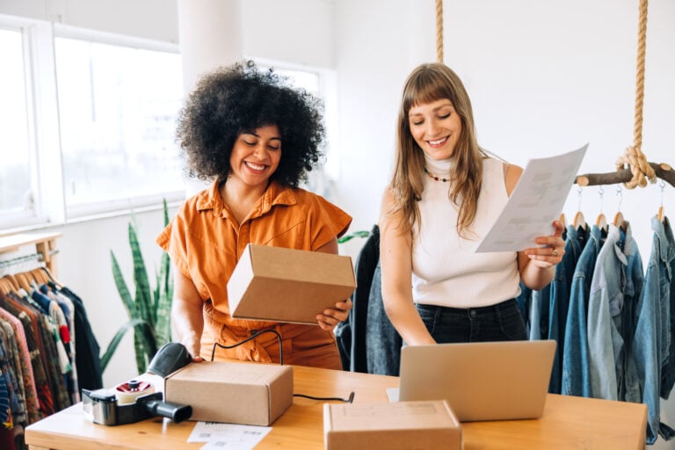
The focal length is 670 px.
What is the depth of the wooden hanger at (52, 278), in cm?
278.3
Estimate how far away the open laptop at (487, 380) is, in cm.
134.4
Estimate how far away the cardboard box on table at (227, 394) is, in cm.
143.7
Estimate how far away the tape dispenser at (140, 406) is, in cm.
145.6
